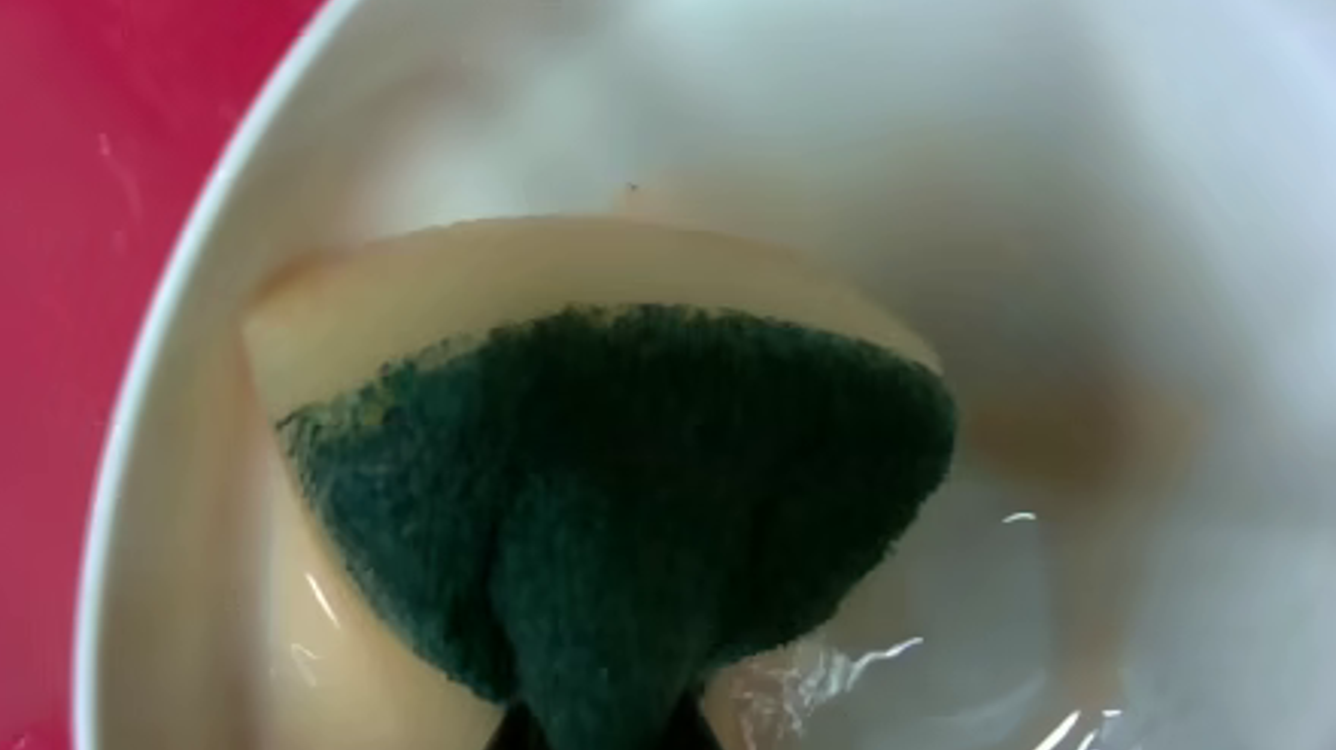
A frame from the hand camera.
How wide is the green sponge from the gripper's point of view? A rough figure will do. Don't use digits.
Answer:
Forty-one millimetres
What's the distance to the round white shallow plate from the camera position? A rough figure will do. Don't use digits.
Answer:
One hundred five millimetres
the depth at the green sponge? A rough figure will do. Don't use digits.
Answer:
Eighty millimetres
